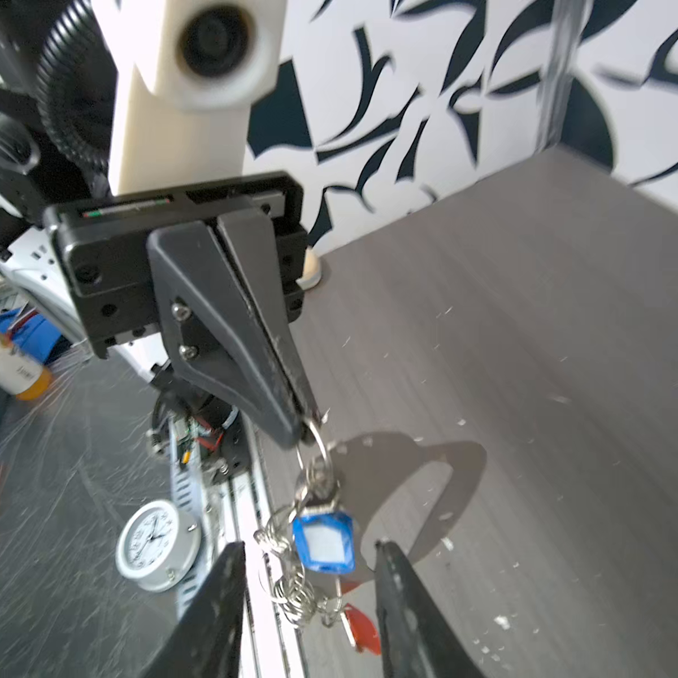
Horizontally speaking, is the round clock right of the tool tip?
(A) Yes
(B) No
B
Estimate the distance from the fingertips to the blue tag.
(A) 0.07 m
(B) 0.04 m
B
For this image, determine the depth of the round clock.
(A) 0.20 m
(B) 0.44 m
B
